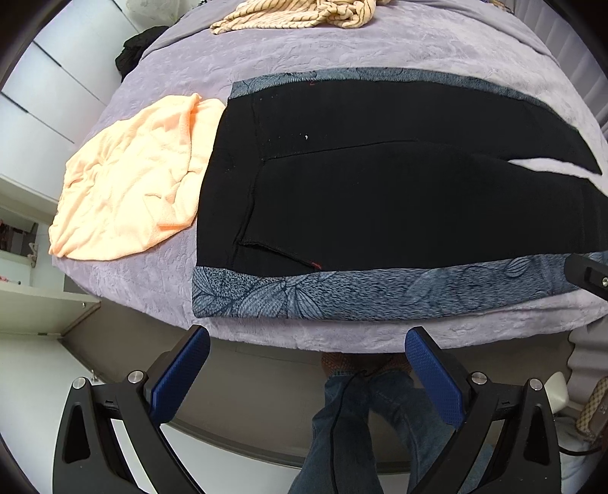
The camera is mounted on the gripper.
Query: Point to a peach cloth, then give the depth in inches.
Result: (129, 186), 11.0 in
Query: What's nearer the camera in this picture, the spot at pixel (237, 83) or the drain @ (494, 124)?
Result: No drain in this image.
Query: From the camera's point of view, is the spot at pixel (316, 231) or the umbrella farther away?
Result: Not visible.
